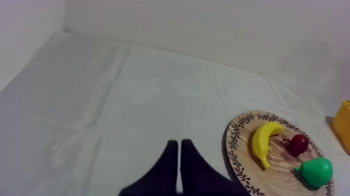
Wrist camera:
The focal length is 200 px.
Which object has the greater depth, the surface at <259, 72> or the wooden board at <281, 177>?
surface at <259, 72>
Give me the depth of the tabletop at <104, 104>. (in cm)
39.9
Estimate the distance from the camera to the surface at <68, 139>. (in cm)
30.3
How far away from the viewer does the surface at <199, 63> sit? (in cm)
66.2
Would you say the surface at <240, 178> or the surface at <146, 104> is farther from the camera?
surface at <146, 104>
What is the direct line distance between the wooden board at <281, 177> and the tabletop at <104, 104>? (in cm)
39.7
